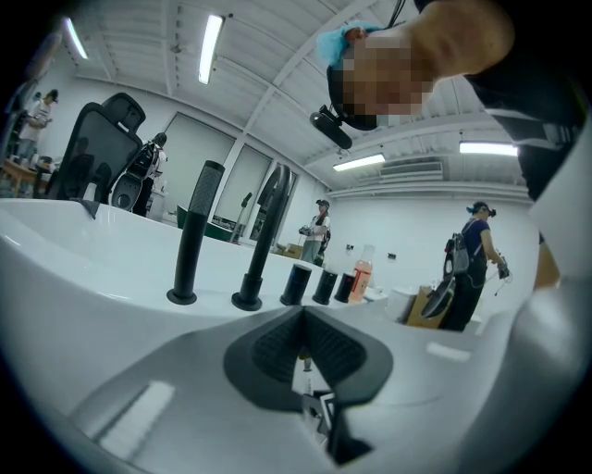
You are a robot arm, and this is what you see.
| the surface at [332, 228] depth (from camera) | 399.9 centimeters. |
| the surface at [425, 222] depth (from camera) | 219.6 centimeters. |
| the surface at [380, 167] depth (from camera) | 248.9 centimeters. |
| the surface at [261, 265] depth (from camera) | 21.4 centimeters. |
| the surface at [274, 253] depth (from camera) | 319.3 centimeters. |
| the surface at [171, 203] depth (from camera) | 212.2 centimeters. |
